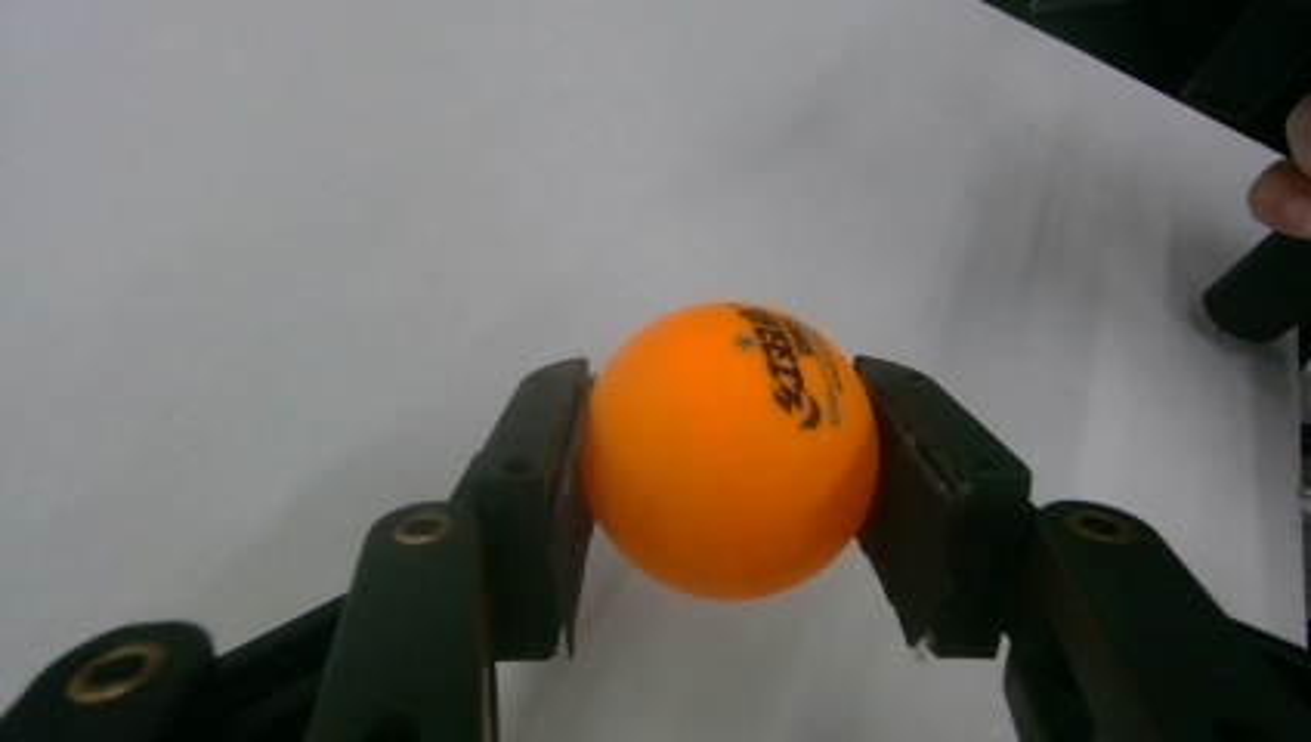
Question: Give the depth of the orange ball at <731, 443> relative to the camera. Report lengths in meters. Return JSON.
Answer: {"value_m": 0.065}

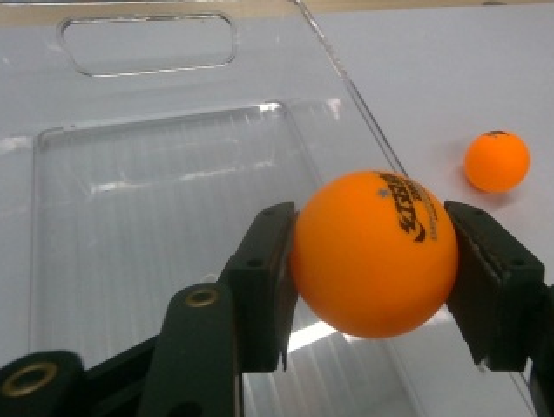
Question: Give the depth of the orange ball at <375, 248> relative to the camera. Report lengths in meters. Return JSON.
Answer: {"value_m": 0.067}

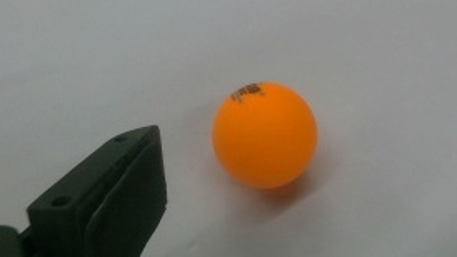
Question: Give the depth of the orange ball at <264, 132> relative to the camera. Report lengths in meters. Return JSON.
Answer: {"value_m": 0.124}

